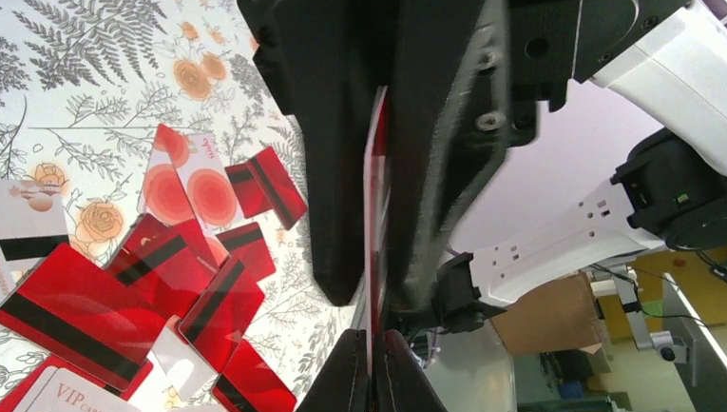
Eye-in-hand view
[INFO] the point at <621, 41> camera range (meters): 0.185
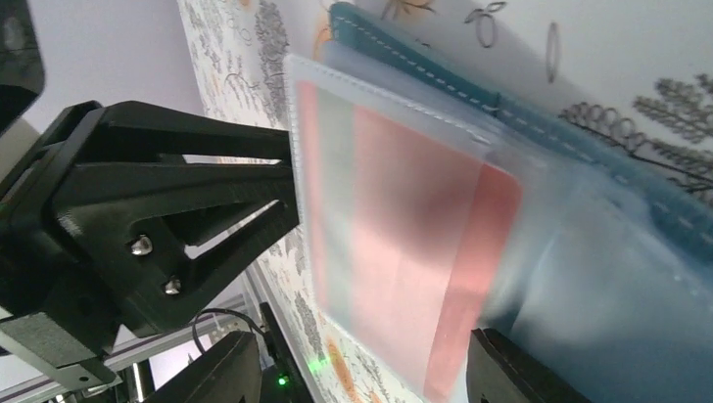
[INFO] the point at <558, 8> camera range (meters): 0.060
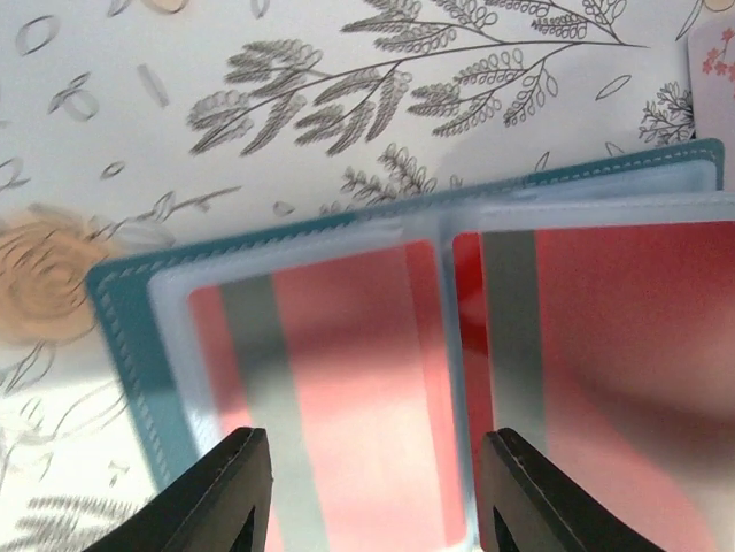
[INFO] the point at <264, 380> camera range (meters): 0.110
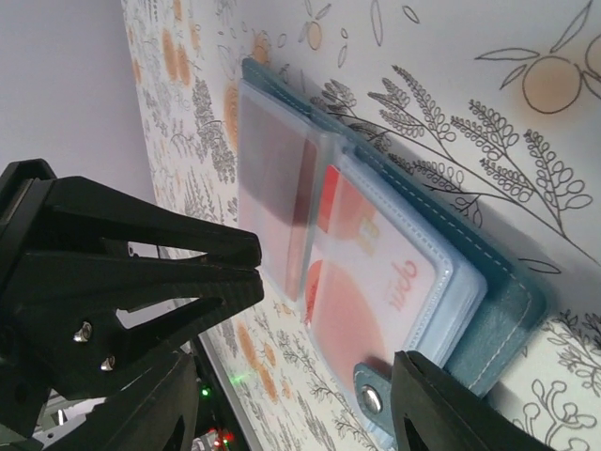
[INFO] the point at <401, 354> camera range (meters): 0.092
